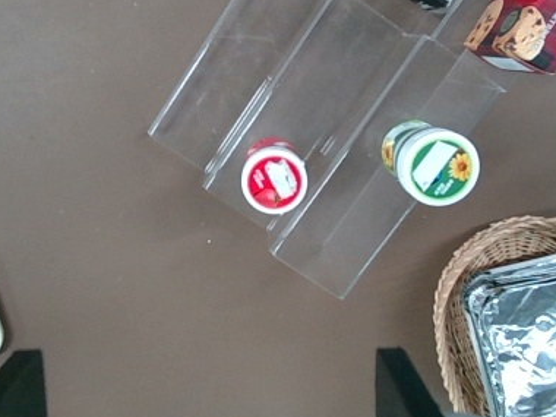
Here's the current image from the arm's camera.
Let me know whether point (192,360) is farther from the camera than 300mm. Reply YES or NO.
YES.
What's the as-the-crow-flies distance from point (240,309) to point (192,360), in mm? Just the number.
81
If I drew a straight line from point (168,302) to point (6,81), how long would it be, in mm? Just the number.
290
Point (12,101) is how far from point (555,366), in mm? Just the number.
599
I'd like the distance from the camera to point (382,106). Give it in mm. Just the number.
540
